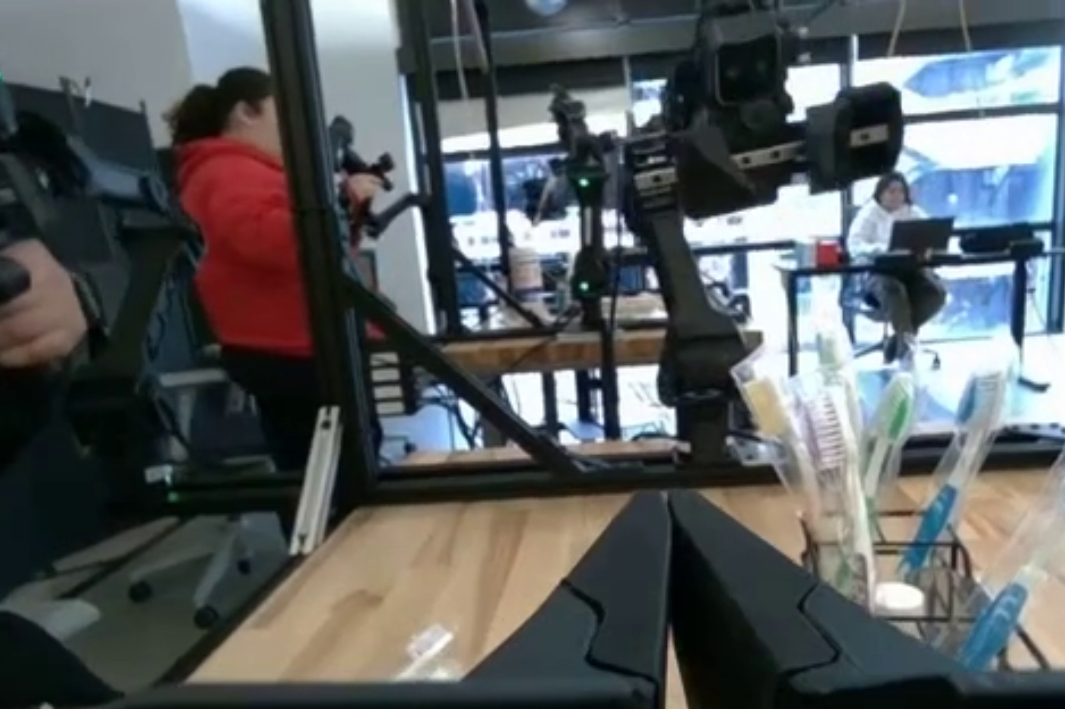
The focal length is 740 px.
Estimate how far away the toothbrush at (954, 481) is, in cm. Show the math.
Actual size ≈ 9.8 cm
Edges: (924, 566), (994, 372)
Size in the image = √((994 − 924)² + (566 − 372)²) = 206 px
Distance = focal length × actual size / size in the image = 740 × 9.8 / 206 = 35.2 cm
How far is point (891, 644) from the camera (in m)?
0.062
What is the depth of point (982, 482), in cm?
68.6
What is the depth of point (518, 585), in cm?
56.4
